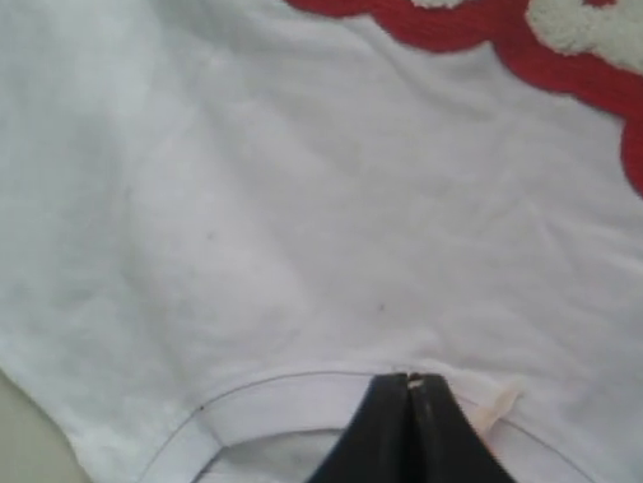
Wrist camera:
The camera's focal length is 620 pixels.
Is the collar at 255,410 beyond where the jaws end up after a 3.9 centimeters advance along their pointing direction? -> Yes
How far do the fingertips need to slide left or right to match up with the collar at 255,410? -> Left: 5.4 centimeters
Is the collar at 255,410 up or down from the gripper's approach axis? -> Down
